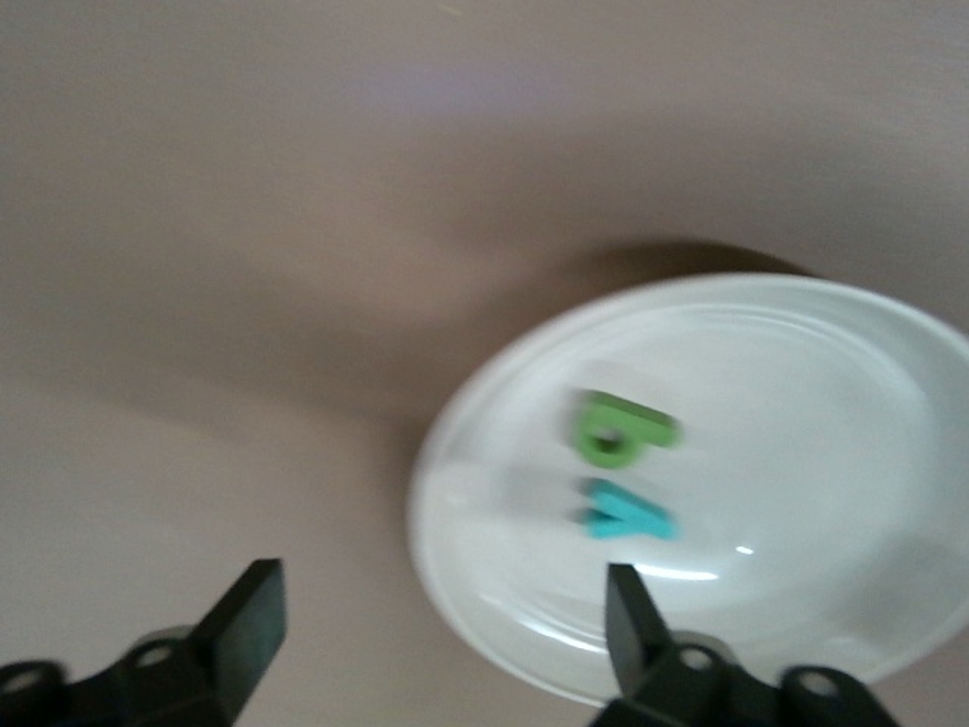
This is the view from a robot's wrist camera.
[request] In the eye-in-hand camera, how far vertically is the beige plate at (863,439) from the gripper's approach line?
[reply] Up by 3.1 centimeters.
[request] From the camera, how far is the beige plate at (863,439)?
[reply] 19.6 centimeters.
[request] Is the beige plate at (863,439) right of the gripper or left of it?
[reply] Right.
